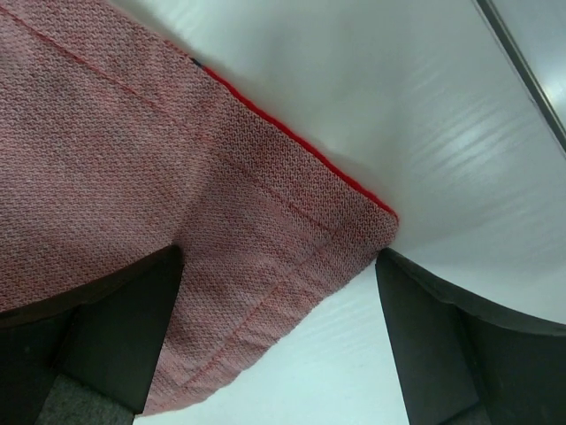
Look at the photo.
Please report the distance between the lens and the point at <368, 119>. 121 mm
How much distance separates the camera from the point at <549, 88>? 109 mm
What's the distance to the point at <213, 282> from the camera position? 148 mm
